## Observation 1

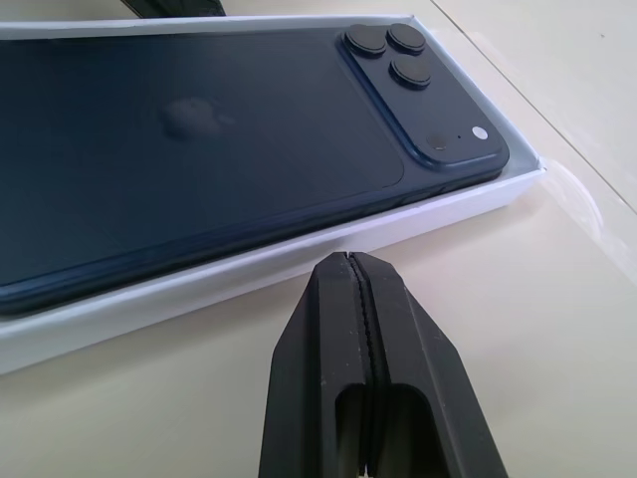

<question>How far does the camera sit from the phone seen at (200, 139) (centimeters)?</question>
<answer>10.4 centimeters</answer>
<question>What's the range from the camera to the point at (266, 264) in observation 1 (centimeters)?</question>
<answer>9.7 centimeters</answer>
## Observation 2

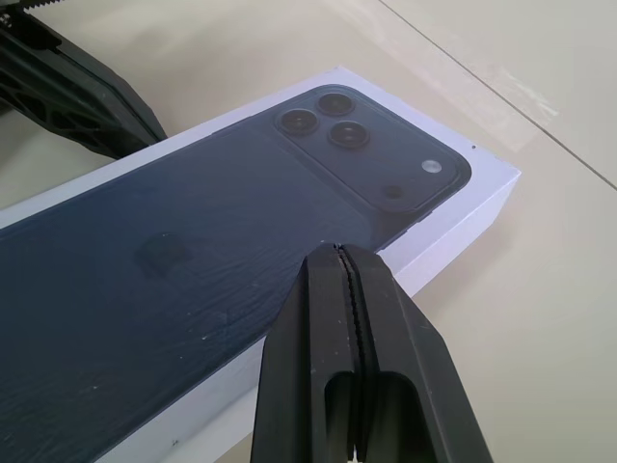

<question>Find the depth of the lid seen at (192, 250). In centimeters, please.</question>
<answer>10.6 centimeters</answer>
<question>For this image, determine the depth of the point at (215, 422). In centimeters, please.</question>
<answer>8.3 centimeters</answer>
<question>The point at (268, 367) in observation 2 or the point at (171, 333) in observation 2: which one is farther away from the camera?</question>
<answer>The point at (171, 333) in observation 2</answer>
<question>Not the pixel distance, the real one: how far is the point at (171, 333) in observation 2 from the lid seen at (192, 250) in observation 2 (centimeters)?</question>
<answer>2.4 centimeters</answer>
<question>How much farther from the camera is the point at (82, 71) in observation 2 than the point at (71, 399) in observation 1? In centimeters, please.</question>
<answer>4.8 centimeters</answer>
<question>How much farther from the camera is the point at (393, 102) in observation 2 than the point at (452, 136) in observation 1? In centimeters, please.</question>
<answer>2.4 centimeters</answer>
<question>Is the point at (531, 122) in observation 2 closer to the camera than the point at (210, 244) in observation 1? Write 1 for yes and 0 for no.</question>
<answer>0</answer>
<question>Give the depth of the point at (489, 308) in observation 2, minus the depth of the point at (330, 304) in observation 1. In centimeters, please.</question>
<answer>7.7 centimeters</answer>
